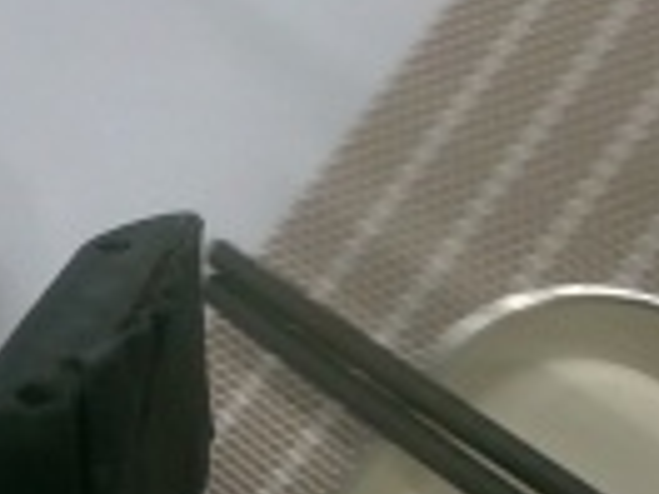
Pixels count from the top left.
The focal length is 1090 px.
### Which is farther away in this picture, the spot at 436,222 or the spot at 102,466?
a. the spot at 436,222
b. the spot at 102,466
a

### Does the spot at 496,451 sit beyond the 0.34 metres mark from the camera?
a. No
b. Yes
a

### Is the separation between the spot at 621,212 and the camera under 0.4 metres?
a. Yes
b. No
a

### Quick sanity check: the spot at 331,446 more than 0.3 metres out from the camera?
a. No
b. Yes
a

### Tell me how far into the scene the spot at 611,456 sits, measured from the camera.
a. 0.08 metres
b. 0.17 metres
b

